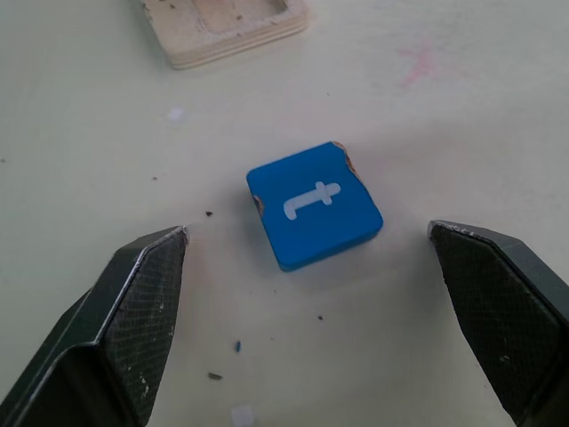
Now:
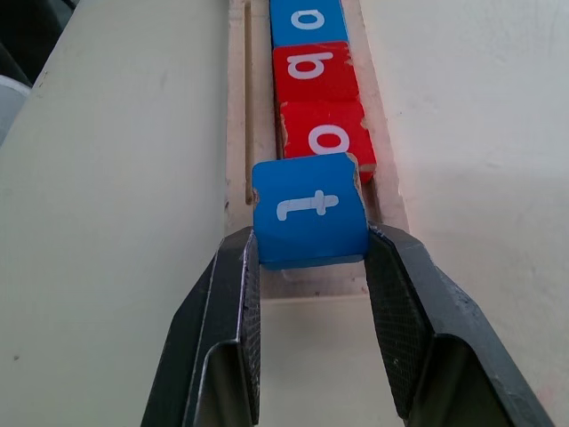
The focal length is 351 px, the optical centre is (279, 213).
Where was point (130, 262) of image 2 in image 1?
[82, 77]
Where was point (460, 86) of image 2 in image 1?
out of view
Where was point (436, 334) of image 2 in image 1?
on the gripper
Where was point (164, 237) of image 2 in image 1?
[105, 53]
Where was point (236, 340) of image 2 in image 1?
on the gripper
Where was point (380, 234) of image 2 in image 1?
on the gripper
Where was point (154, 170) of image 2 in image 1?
[76, 15]
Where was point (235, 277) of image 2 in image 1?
on the gripper
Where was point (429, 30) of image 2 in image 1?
out of view
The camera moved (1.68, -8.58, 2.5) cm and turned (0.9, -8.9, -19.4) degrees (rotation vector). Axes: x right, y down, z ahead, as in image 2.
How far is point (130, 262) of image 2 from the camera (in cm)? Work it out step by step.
Match in image 1: (82, 77)
Lens distortion: small
Without the rotation = (82, 77) rotated by (-0.9, 8.9, 19.4) degrees = (199, 46)
Shift in y = 46 - 262 = -216 px
Pixels from centre = 46 - 213 = -167 px
Depth = (focal length * move down - pixels from centre * move ahead) / shift = (351 * (-8.58) - (-167) * 2.5) / (-216) = (-3011.58 - (-417.5)) / (-216) = -2594.08 / (-216) = 12.0 cm
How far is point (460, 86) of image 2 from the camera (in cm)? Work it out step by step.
Match in image 1: out of view, so can't triangulate
Depth ~ 14.8 cm
